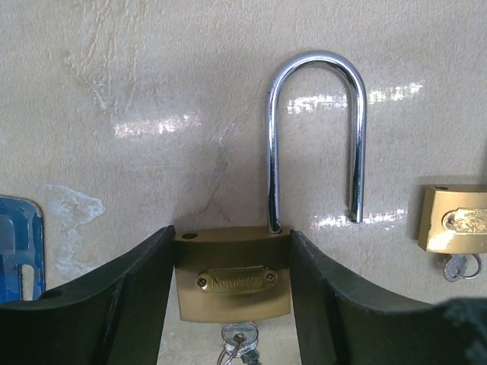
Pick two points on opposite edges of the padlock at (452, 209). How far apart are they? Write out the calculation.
Physical size ≈ 3.3 cm
Opposite edges: (452, 185), (452, 253)
Apparent size = 253 − 185 = 68 px
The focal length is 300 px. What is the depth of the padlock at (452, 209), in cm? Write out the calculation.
Depth = focal length × physical size / apparent size = 300 × 3.3 / 68 = 14.6 cm
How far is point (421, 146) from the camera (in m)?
0.140
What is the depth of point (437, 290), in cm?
15.8
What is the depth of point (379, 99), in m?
0.135
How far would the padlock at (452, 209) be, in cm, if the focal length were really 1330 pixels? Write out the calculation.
Depth = focal length × physical size / apparent size = 1330 × 3.3 / 68 = 64.5 cm
